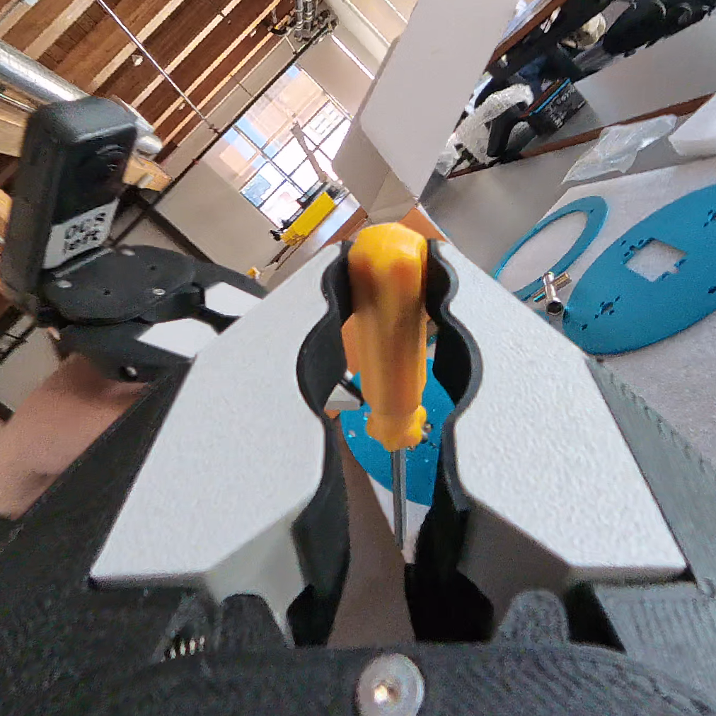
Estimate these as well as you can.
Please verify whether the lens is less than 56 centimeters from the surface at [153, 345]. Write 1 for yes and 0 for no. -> 1
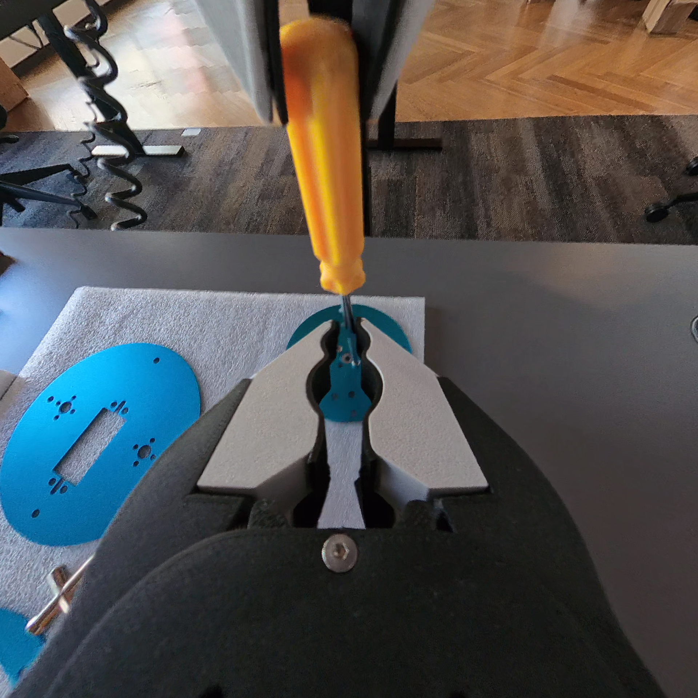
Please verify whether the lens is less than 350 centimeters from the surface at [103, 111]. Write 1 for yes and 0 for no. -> 1
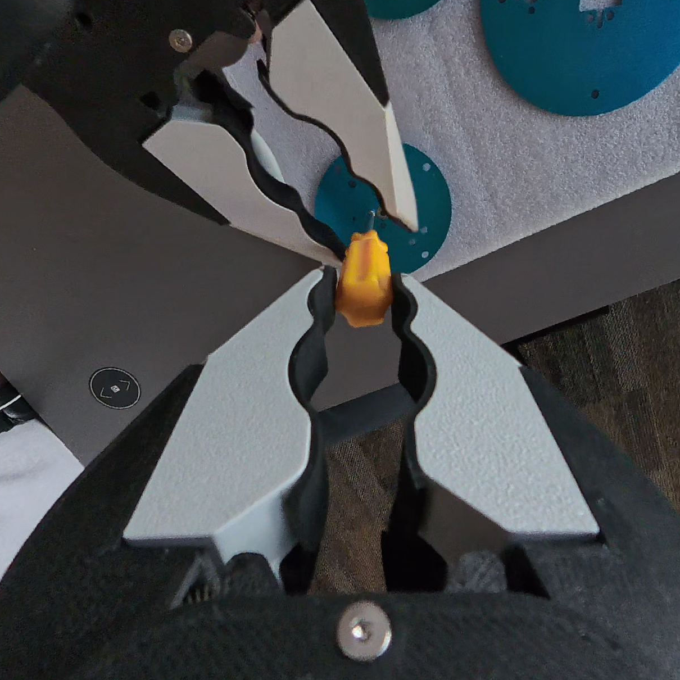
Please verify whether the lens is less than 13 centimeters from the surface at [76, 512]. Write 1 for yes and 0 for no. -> 1
